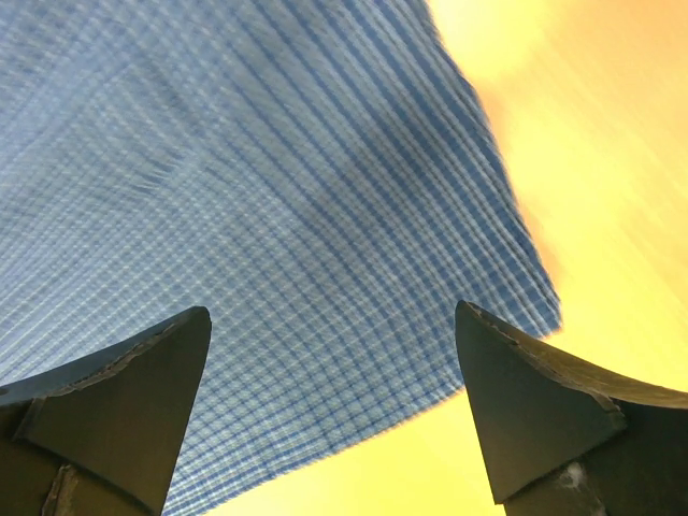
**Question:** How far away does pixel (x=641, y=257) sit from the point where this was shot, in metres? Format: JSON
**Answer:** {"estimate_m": 0.19}

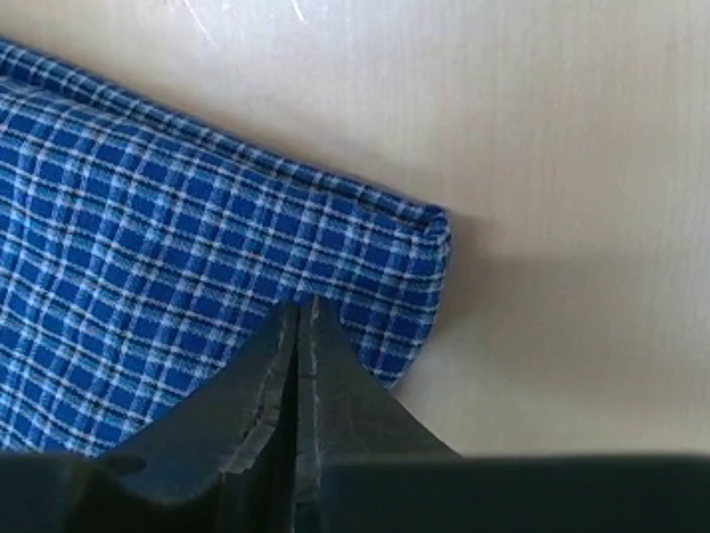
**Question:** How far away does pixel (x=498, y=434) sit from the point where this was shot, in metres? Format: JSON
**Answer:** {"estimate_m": 0.16}

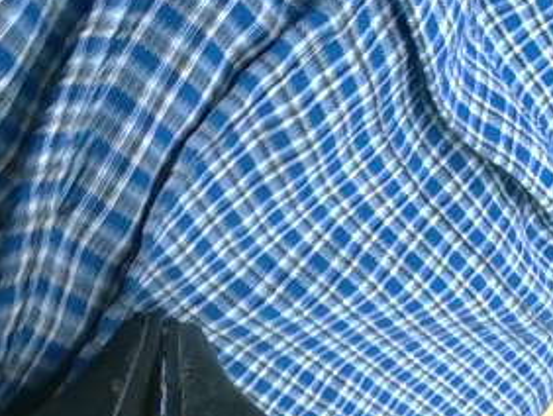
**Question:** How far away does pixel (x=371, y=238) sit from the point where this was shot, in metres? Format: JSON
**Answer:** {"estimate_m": 0.16}

